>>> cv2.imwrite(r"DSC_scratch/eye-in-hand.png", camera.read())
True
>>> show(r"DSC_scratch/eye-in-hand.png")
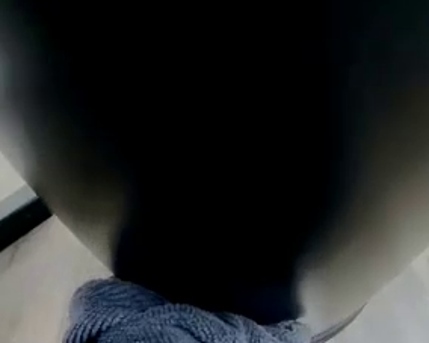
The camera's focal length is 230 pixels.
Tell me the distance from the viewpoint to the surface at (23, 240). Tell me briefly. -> Somewhere near 20.1 centimeters.
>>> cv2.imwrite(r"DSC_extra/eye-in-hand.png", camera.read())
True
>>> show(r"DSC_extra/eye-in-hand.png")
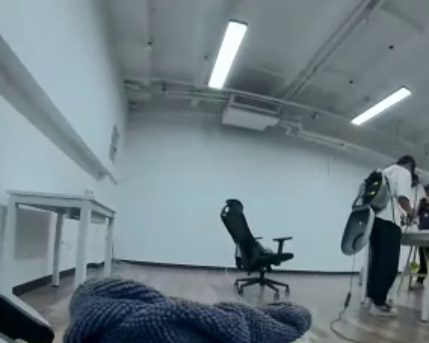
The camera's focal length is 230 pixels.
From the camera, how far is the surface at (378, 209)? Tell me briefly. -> Roughly 174.1 centimeters from the viewpoint.
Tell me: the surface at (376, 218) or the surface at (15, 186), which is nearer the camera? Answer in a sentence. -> The surface at (15, 186) is closer to the camera.
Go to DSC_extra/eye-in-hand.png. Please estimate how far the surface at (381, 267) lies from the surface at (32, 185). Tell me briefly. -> Best guess: 294.1 centimeters.
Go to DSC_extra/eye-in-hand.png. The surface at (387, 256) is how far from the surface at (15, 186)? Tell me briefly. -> 294.3 centimeters
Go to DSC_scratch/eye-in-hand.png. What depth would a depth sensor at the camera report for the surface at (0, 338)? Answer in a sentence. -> It's 10.9 centimeters away.
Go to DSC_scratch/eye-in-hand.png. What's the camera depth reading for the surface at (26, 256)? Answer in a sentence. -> The camera is 18.3 centimeters from the surface at (26, 256).
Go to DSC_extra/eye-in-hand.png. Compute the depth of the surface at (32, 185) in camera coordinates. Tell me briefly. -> 146.8 centimeters from the camera.
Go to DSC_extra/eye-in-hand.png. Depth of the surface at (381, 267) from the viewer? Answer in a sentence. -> I'd estimate 162.9 centimeters.
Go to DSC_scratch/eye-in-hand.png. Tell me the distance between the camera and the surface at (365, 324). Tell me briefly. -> Depth: 12.2 centimeters.
